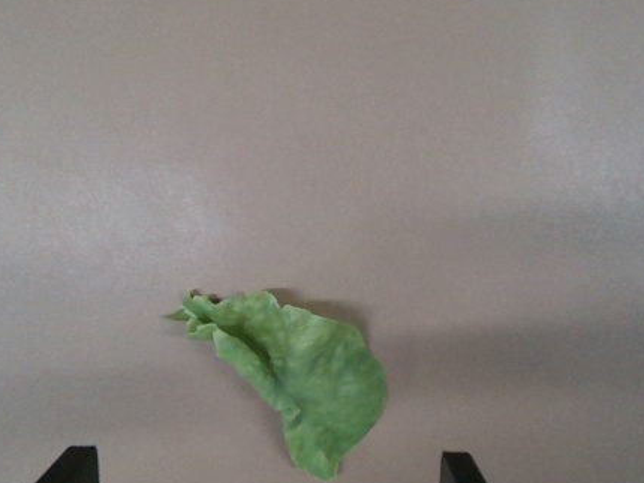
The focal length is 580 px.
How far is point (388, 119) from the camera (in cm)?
33.9
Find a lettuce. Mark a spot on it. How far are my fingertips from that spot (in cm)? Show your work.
Where the fingertips would meet: pixel (270, 479), depth ≈ 16.4 cm
Lettuce: pixel (297, 372), depth ≈ 31.8 cm
Forward = object depth − fingertip depth = 31.8 − 16.4 = 15.4 cm
Right of the fingertips ≈ 0.5 cm
Down from the fingertips ≈ -0.1 cm
Straight-line distance = √(forward² + right² + down²) = √(15.4² + 0.5² + (-0.1)²) = 15.4 cm
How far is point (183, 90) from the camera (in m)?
0.346
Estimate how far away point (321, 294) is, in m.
0.348
